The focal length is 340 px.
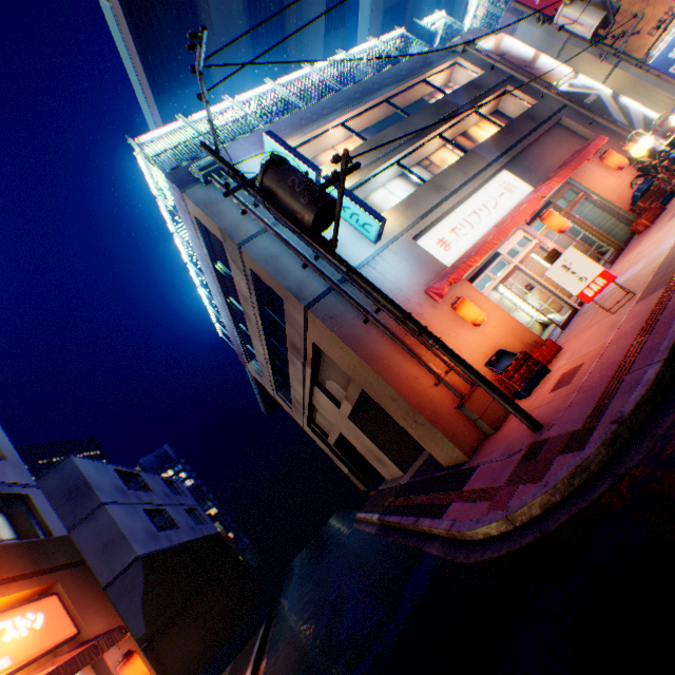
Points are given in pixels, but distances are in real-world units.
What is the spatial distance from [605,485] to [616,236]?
13842 millimetres

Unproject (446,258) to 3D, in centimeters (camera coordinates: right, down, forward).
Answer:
(363, -261, 1122)

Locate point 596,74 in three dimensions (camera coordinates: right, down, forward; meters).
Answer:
(14.34, -14.57, 18.69)

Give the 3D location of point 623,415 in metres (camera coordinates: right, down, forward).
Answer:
(3.60, 0.98, 4.25)

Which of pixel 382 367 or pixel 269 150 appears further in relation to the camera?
pixel 269 150

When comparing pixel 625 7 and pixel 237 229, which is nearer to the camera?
pixel 237 229

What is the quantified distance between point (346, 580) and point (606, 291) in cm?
1110

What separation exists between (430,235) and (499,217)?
295 cm

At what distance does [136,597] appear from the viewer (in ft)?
46.6

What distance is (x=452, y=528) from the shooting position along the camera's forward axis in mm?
5852

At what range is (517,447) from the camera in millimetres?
6262

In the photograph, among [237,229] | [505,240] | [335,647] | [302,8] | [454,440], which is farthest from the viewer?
[302,8]

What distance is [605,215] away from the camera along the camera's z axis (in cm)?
1334

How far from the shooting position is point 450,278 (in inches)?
368

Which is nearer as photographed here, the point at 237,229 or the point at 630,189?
the point at 237,229

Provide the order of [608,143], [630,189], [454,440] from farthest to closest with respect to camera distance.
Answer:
[608,143]
[630,189]
[454,440]

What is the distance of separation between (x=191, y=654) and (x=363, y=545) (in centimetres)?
1639

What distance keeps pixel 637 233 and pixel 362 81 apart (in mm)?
12720

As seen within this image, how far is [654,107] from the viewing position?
1789cm

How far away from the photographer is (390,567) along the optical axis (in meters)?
7.58

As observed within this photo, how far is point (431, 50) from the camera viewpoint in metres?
17.1

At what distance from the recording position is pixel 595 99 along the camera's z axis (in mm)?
16031

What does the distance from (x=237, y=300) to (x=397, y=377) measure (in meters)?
11.1
